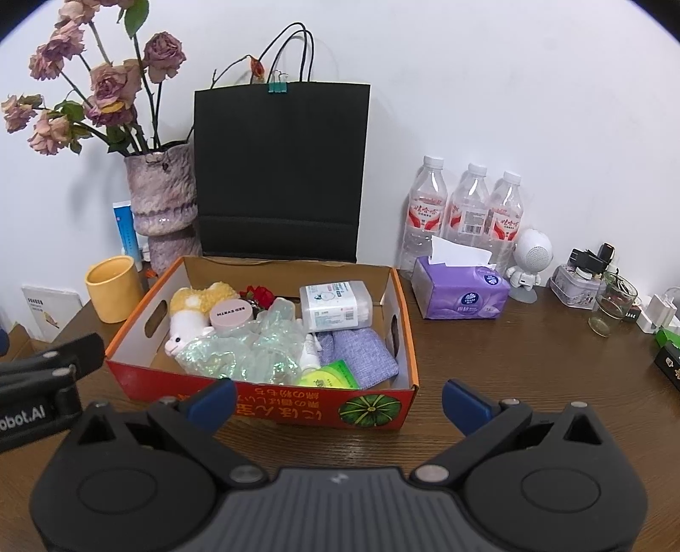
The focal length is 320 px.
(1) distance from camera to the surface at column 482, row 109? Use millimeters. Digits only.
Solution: 416
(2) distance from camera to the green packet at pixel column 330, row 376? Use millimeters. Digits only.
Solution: 329
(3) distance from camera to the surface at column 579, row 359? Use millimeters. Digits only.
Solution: 406
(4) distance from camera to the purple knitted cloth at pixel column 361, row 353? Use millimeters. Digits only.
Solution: 356
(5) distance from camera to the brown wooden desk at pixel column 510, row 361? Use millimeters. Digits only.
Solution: 403
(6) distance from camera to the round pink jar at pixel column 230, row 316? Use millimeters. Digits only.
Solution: 368
